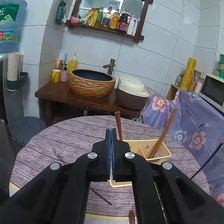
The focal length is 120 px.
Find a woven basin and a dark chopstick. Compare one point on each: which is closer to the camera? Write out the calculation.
Woven basin: pixel (91, 83), depth ≈ 78.7 cm
Dark chopstick: pixel (100, 197), depth ≈ 26.4 cm
Compare the depths: 26.4 < 78.7
Closer to the camera: dark chopstick
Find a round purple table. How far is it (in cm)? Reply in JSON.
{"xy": [64, 144], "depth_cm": 41.9}
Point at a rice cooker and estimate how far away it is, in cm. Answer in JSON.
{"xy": [131, 95], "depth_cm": 77.9}
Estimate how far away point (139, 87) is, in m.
0.777
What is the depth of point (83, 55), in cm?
110.7
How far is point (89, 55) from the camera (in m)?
1.114
